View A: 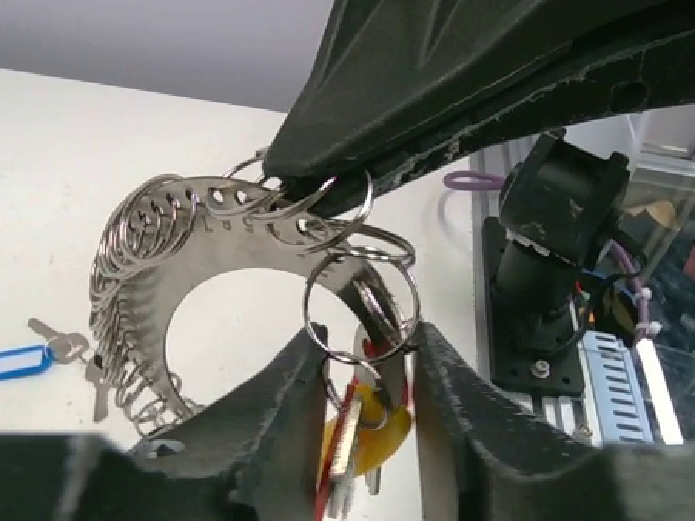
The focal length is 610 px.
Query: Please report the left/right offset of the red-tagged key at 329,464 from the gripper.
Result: 0.3 inches to the left
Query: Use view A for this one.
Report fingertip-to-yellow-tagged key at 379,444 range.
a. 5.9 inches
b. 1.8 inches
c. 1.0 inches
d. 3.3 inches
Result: c
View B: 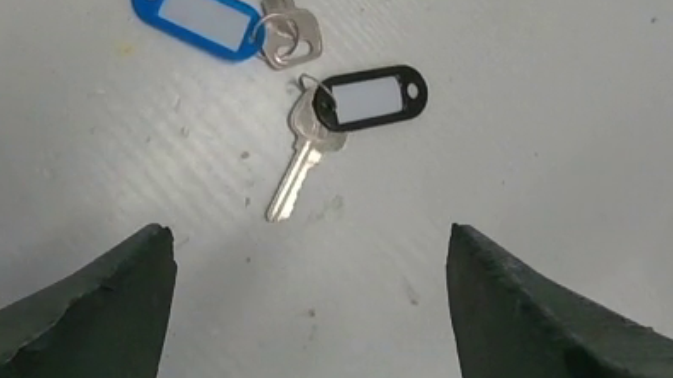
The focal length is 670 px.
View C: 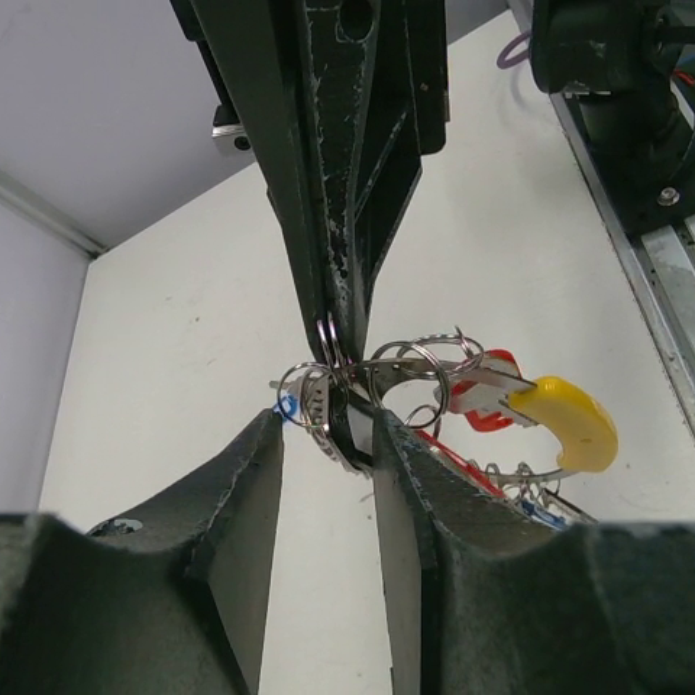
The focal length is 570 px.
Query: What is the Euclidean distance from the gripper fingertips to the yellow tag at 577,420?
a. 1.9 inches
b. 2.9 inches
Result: b
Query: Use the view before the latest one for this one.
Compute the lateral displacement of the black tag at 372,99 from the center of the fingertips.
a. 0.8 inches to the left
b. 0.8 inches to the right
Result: b
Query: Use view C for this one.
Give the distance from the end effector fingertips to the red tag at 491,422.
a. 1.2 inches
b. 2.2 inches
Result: b
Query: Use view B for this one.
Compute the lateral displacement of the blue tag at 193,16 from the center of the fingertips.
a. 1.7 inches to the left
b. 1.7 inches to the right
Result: a
